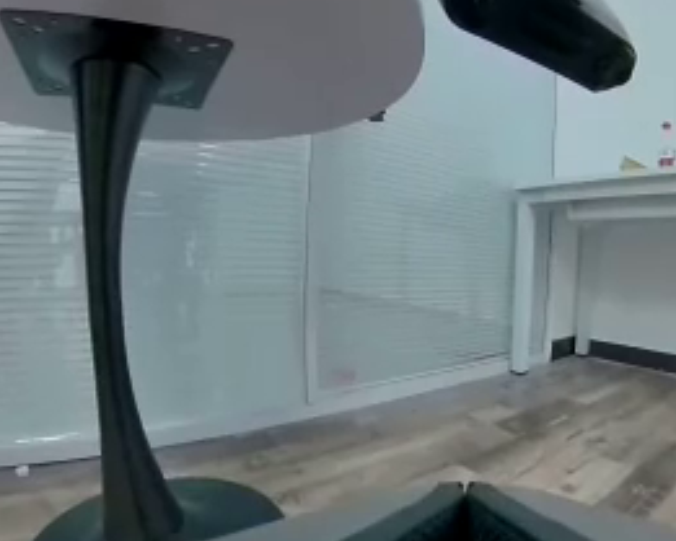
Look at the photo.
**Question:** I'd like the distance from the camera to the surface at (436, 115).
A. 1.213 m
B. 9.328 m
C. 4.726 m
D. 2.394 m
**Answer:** A. 1.213 m

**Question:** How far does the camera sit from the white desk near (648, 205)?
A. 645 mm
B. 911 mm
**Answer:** B. 911 mm

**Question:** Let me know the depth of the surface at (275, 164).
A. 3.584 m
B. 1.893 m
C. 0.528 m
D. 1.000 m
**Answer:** D. 1.000 m

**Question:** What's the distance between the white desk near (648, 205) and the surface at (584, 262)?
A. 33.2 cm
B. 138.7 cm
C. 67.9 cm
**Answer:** C. 67.9 cm

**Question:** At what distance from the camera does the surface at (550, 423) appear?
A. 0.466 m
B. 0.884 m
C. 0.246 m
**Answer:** B. 0.884 m

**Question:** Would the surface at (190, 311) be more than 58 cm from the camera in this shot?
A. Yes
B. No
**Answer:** A. Yes

